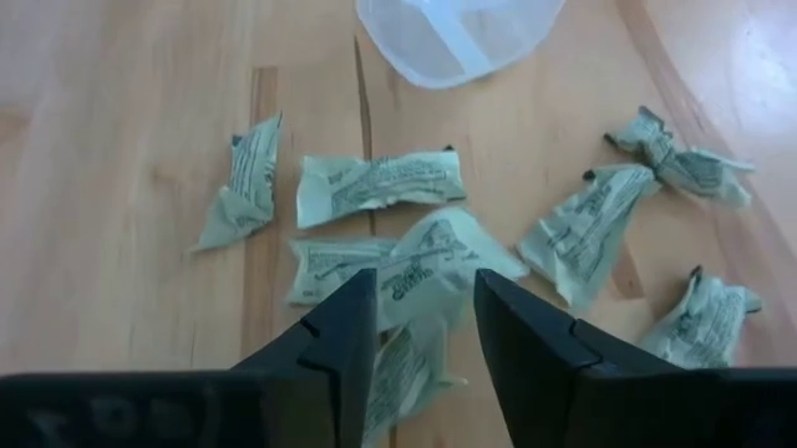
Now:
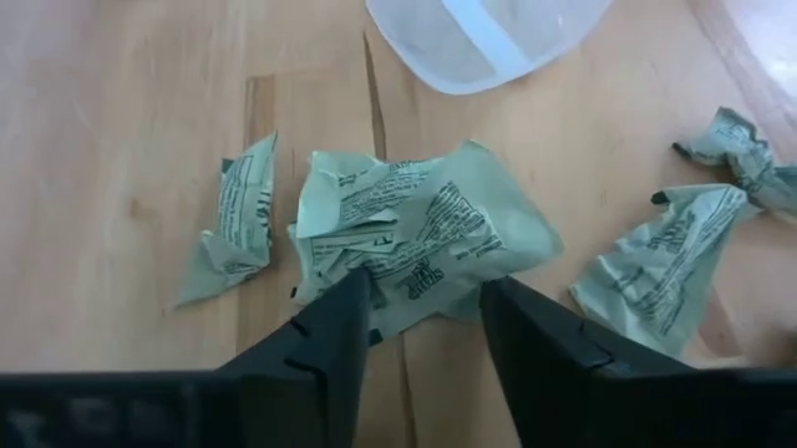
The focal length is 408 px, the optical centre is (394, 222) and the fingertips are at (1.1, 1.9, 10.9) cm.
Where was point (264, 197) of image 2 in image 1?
[270, 165]
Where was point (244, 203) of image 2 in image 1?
[253, 169]
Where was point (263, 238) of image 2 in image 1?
[268, 198]
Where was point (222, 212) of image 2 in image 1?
[234, 176]
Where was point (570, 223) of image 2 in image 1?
[519, 194]
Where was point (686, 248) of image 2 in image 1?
[603, 211]
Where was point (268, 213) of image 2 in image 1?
[272, 179]
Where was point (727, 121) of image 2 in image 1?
[643, 116]
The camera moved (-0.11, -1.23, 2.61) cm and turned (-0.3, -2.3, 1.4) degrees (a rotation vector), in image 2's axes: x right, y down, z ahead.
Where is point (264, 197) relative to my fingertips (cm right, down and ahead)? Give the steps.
Match in image 1: (270, 165)
Lens distortion: small
Corrected for the turn = (270, 165) rotated by (0.3, 2.3, -1.4) degrees = (286, 166)
Shift in y = 166 − 197 = -31 px
Pixels from centre = 166 − 222 = -56 px
Depth = (focal length × move down − pixels from centre × move ahead) / shift = (408 × (-1.23) − (-56) × 2.61) / (-31) = (-501.84 − (-146.16)) / (-31) = -355.68 / (-31) = 11.5 cm
Right of the camera = (x − centre x) × depth / focal length = (264 − 394) × 11.5 / 408 = -3.7 cm
Down from the camera = (y − centre y) × depth / focal length = (197 − 222) × 11.5 / 408 = -0.7 cm
From the fingertips = (right, down, depth) − fingertips = (-3.7, -0.7, 11.5) − (1.1, 1.9, 10.9) = (-4.8, -2.6, 0.6) cm
If I closed now, would that point be between the fingertips? no
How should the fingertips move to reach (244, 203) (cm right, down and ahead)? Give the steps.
Match in image 1: (253, 169)
Lens distortion: small
Corrected for the turn = (253, 169) rotated by (0.3, 2.3, -1.4) degrees = (270, 171)
Shift in y = 171 − 203 = -32 px
Pixels from centre = 171 − 222 = -51 px
Depth = (focal length × move down − pixels from centre × move ahead) / shift = (408 × (-1.23) − (-51) × 2.61) / (-32) = (-501.84 − (-133.11)) / (-32) = -368.73 / (-32) = 11.5 cm
Right of the camera = (x − centre x) × depth / focal length = (244 − 394) × 11.5 / 408 = -4.2 cm
Down from the camera = (y − centre y) × depth / focal length = (203 − 222) × 11.5 / 408 = -0.5 cm
From the fingertips = (right, down, depth) − fingertips = (-4.2, -0.5, 11.5) − (1.1, 1.9, 10.9) = (-5.3, -2.4, 0.6) cm
If I closed now, would that point be between the fingertips? no
